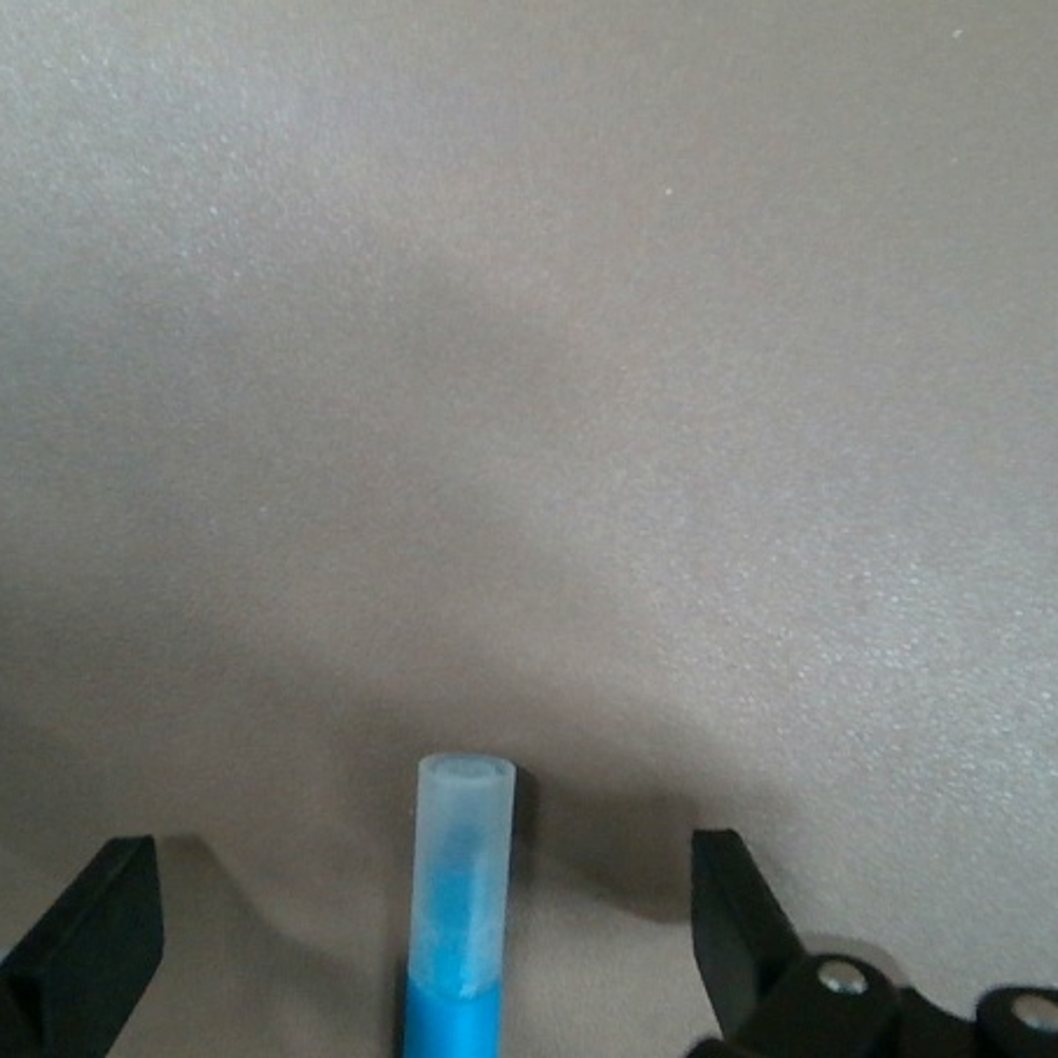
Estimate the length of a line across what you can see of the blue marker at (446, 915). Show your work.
Real size ≈ 1.5 cm
Edges: (411, 913), (505, 919)
Size in pixels = √((505 - 411)² + (919 - 913)²) = 94 px
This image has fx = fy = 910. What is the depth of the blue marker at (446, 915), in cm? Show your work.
Distance = focal length · real size / size in pixels = 910 · 1.5 / 94 = 14.5 cm
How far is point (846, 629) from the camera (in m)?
0.144
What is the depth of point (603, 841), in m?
0.147
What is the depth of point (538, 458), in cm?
14.5
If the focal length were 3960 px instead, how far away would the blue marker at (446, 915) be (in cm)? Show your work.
Distance = focal length · real size / size in pixels = 3960 · 1.5 / 94 = 63.2 cm
